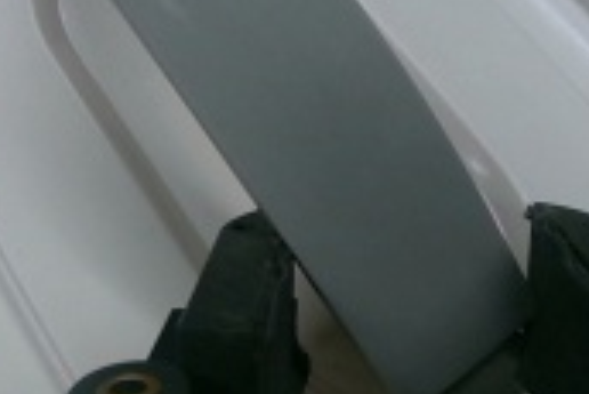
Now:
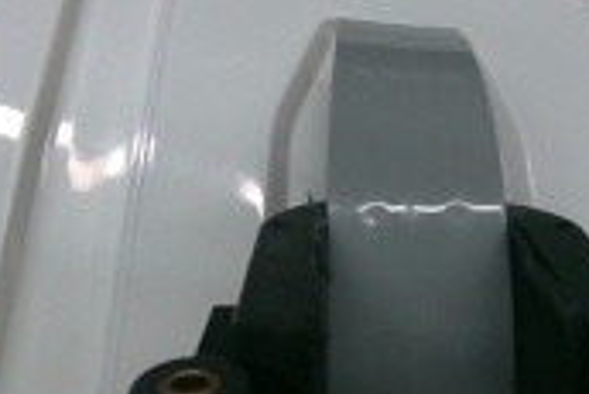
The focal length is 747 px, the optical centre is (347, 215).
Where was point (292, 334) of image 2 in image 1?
on the gripper
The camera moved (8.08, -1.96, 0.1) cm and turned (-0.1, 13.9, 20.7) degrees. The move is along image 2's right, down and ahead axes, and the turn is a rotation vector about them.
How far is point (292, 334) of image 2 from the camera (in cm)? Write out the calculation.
In image 1: it moves with the camera, so can't triangulate
Depth by eye ≈ 7.3 cm
